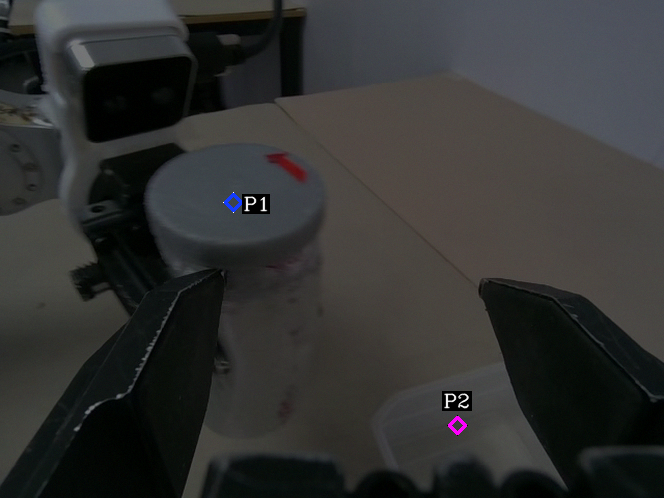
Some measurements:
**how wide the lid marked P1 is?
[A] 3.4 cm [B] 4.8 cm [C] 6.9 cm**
B

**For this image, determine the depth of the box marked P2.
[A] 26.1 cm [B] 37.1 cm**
A

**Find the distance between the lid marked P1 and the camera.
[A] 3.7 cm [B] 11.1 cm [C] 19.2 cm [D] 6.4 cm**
B

